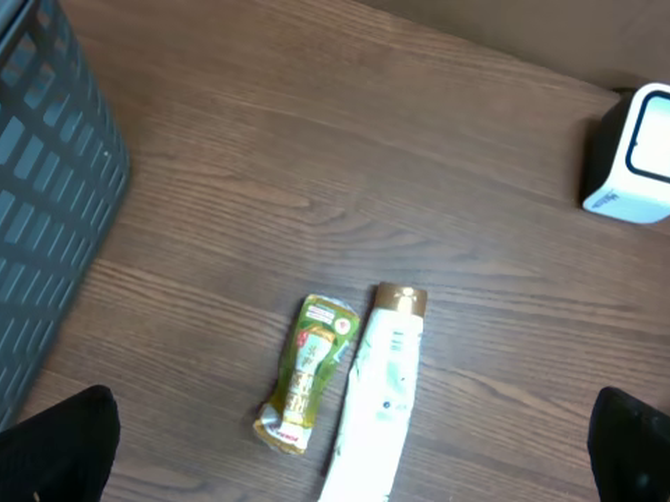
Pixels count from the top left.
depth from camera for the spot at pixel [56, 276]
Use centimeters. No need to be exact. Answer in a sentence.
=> Measured from the camera, the spot at pixel [56, 276] is 36 cm away.
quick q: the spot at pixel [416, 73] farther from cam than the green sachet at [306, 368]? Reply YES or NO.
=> YES
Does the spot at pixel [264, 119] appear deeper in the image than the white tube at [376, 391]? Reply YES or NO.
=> YES
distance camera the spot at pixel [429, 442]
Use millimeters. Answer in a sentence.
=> The camera is separated from the spot at pixel [429, 442] by 432 mm.
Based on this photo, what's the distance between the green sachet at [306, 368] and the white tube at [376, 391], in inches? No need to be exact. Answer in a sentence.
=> The real-world distance between the green sachet at [306, 368] and the white tube at [376, 391] is approximately 3 in.
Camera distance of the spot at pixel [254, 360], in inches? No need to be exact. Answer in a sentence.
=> The depth of the spot at pixel [254, 360] is 17 in.
